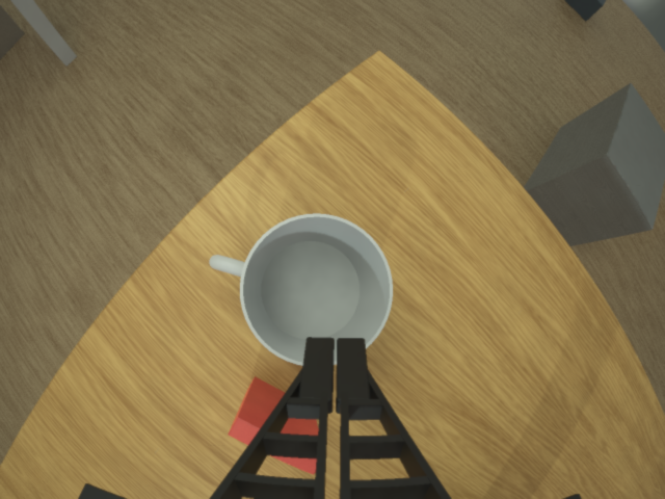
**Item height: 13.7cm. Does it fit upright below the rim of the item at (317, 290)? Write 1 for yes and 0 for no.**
0

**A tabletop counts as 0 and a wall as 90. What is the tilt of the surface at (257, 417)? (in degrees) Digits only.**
90

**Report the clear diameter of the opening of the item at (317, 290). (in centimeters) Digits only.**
9.0

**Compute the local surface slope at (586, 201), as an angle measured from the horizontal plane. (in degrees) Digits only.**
90

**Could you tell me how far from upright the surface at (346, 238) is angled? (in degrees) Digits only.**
3

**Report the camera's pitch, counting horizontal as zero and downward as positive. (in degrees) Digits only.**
80

